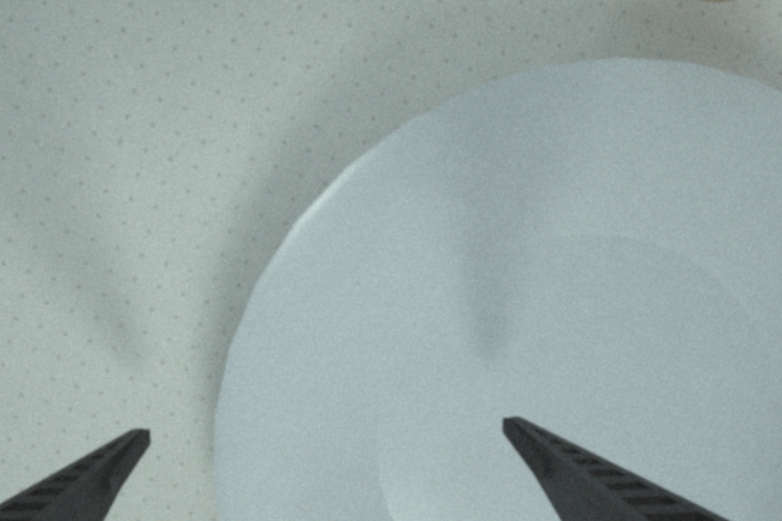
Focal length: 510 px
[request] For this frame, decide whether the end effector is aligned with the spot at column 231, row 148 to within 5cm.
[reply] No
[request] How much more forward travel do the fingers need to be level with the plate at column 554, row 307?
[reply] 1.5cm
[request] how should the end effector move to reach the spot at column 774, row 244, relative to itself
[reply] Right: 14.1cm; up: 5.5cm; forward: 1.1cm
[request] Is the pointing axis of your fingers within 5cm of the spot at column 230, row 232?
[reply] No
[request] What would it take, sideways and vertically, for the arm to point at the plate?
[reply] Right: 7.4cm; up: 3.4cm
